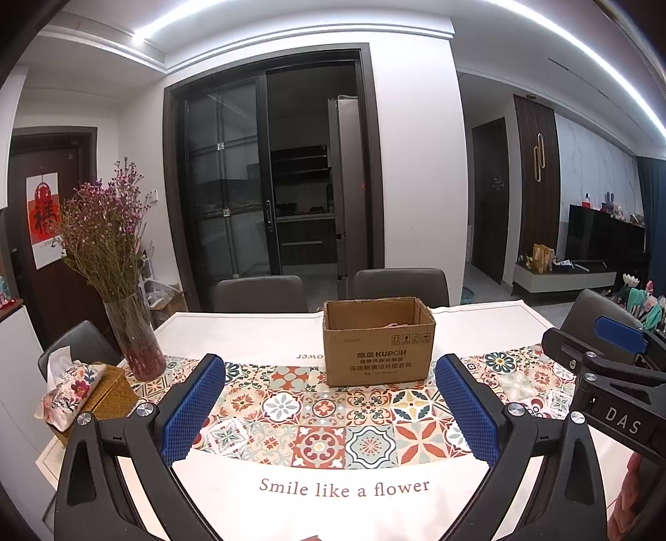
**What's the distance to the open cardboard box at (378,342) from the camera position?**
49.7 centimeters

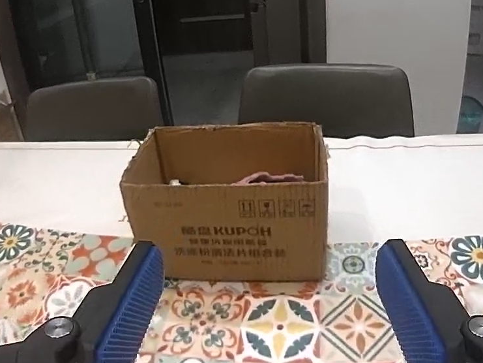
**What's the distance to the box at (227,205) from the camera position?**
42.6 centimeters

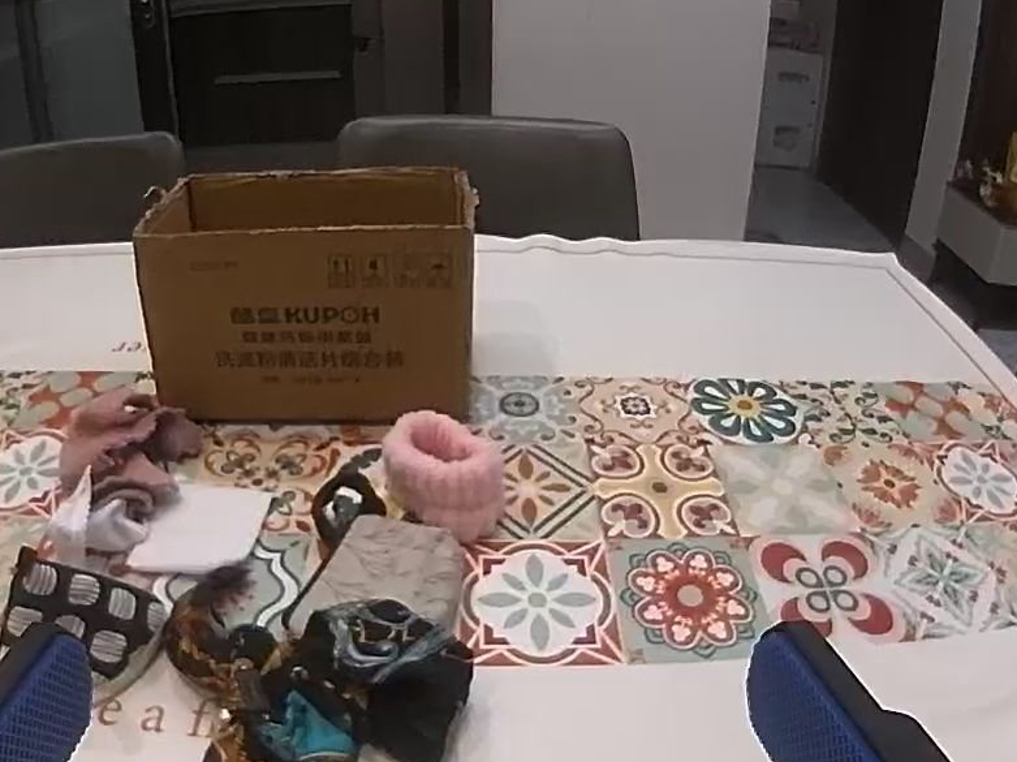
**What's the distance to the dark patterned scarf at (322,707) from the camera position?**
34.9 centimeters

